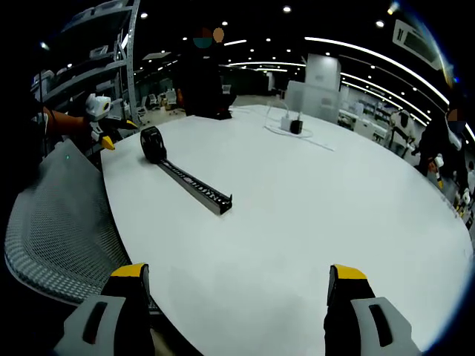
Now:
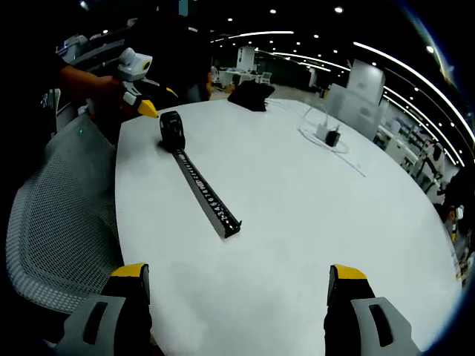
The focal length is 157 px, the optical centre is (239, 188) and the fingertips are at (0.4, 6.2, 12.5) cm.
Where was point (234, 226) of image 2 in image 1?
[226, 202]
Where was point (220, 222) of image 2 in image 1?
[213, 203]
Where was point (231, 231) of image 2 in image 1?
[224, 207]
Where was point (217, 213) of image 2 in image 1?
[209, 196]
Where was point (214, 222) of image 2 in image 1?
[207, 204]
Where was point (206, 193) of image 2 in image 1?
[195, 184]
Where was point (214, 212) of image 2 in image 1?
[205, 196]
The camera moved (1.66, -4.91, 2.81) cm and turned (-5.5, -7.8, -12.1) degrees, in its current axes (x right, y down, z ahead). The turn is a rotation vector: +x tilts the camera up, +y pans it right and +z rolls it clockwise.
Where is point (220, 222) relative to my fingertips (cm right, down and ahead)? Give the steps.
Same point in image 1: (213, 203)
Lens distortion: small
With the camera's turn undone = (213, 203) rotated by (5.5, 7.8, 12.1) degrees = (234, 184)
Disparity in y = 184 - 222 = -38 px
Pixels from centre = 184 - 188 = -4 px
Depth = (focal length · move down - pixels from centre · move ahead) / disparity = (157 · (-4.91) - (-4) · 2.81) / (-38) = (-770.87 - (-11.24)) / (-38) = -759.63 / (-38) = 20.0 cm
Right of the camera ≈ -2.5 cm
Down from the camera ≈ 4.5 cm
Offset = (right, down, depth) - fingertips = (-2.5, 4.5, 20.0) - (0.4, 6.2, 12.5) = (-2.9, -1.7, 7.5) cm
Between the fingers? no
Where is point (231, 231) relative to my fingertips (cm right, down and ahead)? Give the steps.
Same point in image 1: (224, 207)
Lens distortion: small
With the camera's turn undone = (224, 207) rotated by (5.5, 7.8, 12.1) degrees = (243, 191)
Disparity in y = 191 - 231 = -40 px
Pixels from centre = 191 - 188 = 3 px
Depth = (focal length · move down - pixels from centre · move ahead) / disparity = (157 · (-4.91) - 3 · 2.81) / (-40) = (-770.87 - 8.43) / (-40) = -779.3 / (-40) = 19.5 cm
Right of the camera ≈ -1.1 cm
Down from the camera ≈ 5.5 cm
Offset = (right, down, depth) - fingertips = (-1.1, 5.5, 19.5) - (0.4, 6.2, 12.5) = (-1.5, -0.7, 7.0) cm
Between the fingers? no
